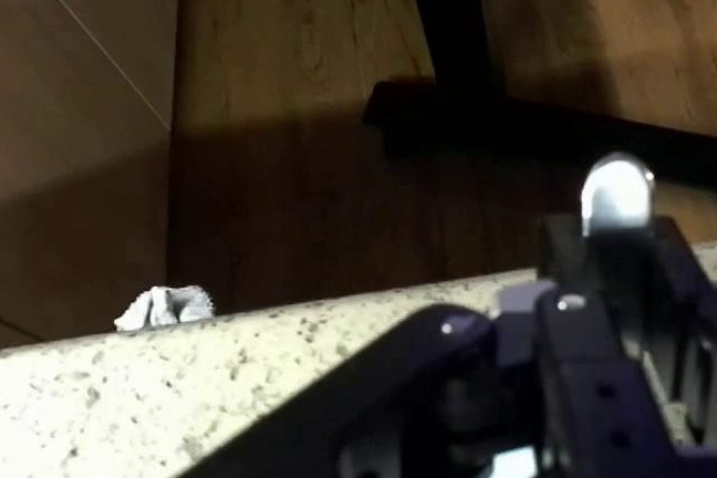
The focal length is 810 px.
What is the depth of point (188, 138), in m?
1.300
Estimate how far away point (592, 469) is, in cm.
8.4
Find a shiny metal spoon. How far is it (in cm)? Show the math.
Location: (616, 193)
Edge pixels: (615, 154), (619, 230)
Size in pixels = √((619 − 615)² + (230 − 154)²) = 76 px
Actual size ≈ 1.5 cm
Distance from the camera = focal length × actual size ÷ size in pixels = 810 × 1.5 ÷ 76 = 16.0 cm
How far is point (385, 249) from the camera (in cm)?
119.6
